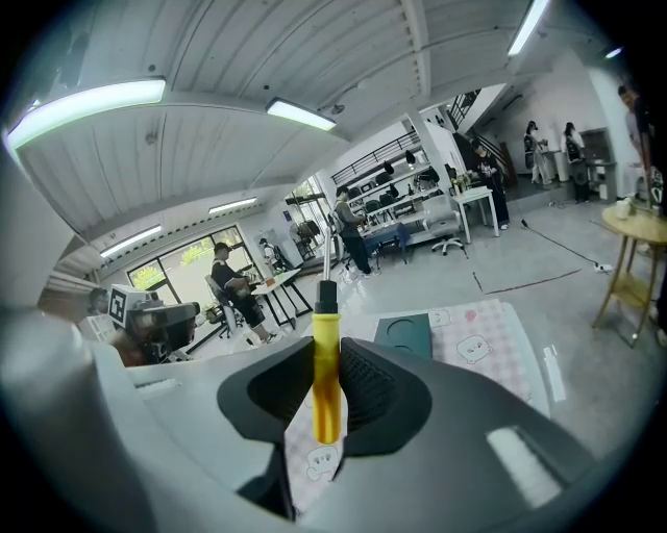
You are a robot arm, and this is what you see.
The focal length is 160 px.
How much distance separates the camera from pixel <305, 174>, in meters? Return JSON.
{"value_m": 3.95}
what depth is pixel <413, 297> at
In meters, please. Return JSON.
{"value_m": 1.78}
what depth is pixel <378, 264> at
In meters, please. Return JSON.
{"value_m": 3.11}
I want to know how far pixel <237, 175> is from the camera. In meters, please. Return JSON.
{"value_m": 2.60}
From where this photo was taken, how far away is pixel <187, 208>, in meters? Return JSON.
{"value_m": 2.70}
